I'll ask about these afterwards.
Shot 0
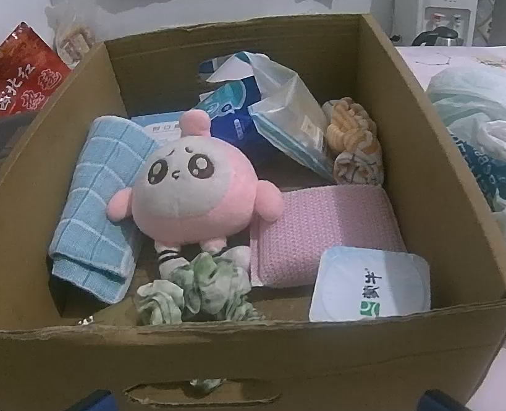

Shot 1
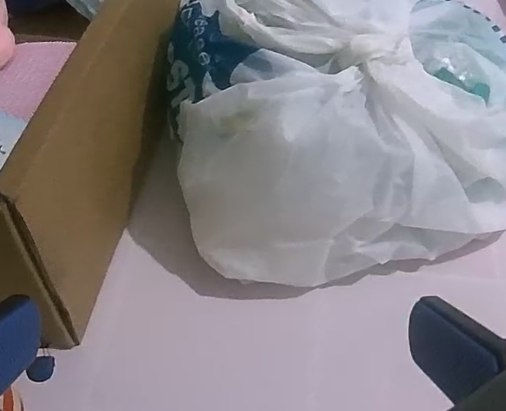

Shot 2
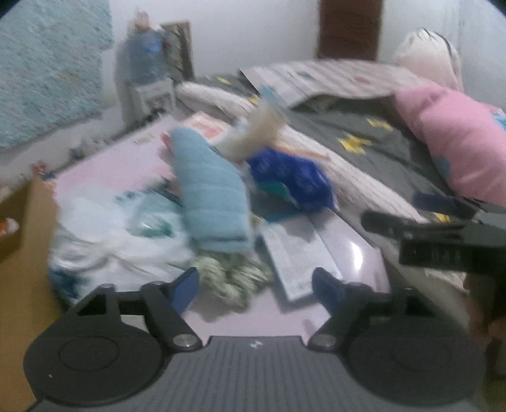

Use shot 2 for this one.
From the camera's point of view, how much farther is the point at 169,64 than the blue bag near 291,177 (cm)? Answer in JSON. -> {"value_cm": 103.2}
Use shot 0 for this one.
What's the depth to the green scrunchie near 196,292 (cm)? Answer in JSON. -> {"value_cm": 27.4}
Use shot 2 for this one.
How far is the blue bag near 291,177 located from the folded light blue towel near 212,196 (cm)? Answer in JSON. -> {"value_cm": 10.3}
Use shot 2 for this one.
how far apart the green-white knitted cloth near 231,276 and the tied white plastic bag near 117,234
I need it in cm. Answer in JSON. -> {"value_cm": 13.0}
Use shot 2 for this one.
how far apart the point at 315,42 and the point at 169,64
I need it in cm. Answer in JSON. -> {"value_cm": 178.2}
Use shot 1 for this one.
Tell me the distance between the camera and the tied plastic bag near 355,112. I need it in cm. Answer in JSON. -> {"value_cm": 25.1}
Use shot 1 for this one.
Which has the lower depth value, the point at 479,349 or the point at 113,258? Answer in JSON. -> {"value": "point at 479,349"}
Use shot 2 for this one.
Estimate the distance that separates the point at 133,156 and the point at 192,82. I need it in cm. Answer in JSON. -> {"value_cm": 26.7}
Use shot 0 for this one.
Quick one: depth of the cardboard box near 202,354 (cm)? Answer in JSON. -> {"value_cm": 17.7}
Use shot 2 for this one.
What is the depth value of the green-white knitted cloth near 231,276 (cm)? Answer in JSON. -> {"value_cm": 25.5}
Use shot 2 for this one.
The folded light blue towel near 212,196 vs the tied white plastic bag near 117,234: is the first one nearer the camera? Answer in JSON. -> {"value": false}
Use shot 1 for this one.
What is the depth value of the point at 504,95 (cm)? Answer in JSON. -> {"value_cm": 28.4}
